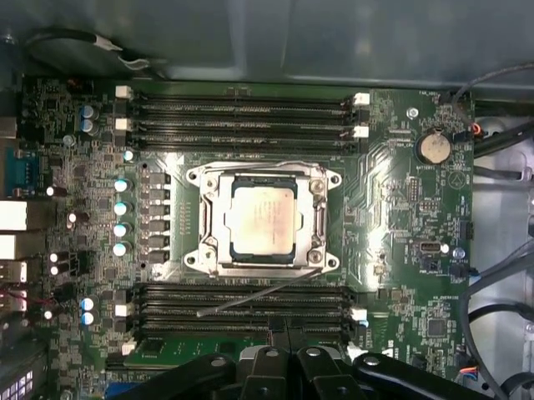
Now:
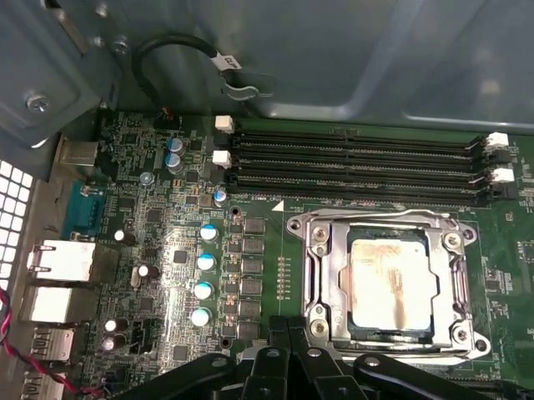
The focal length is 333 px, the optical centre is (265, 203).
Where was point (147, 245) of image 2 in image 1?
[77, 195]
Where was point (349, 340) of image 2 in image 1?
[230, 262]
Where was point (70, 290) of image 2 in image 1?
[14, 236]
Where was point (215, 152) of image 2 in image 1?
[117, 120]
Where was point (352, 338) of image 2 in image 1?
[233, 261]
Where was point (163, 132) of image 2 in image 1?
[79, 97]
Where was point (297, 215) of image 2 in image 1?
[194, 167]
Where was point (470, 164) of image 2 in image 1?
[341, 119]
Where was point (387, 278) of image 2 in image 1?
[262, 217]
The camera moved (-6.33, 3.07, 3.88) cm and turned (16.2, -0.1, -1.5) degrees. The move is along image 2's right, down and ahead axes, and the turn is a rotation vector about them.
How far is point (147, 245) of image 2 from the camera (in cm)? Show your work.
Same point in image 1: (77, 195)
Lens distortion: small
With the camera's turn undone = (77, 195) rotated by (-16.2, 0.1, 1.5) degrees = (71, 286)
Parallax in x = 71 - 147 = -76 px
Pixels from centre = 71 - 265 = -194 px
Depth = (focal length * move right - pixels from centre * move ahead) / parallax = (333 * (-6.33) - (-194) * 3.88) / (-76) = (-2107.89 - (-752.72)) / (-76) = -1355.17 / (-76) = 17.8 cm
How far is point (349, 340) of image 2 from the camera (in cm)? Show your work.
Same point in image 1: (230, 262)
Lens distortion: small
With the camera's turn undone = (230, 262) rotated by (-16.2, 0.1, 1.5) degrees = (224, 366)
Parallax in x = 224 - 349 = -125 px
Pixels from centre = 224 - 265 = -41 px
Depth = (focal length * move right - pixels from centre * move ahead) / parallax = (333 * (-6.33) - (-41) * 3.88) / (-125) = (-2107.89 - (-159.08)) / (-125) = -1948.81 / (-125) = 15.6 cm
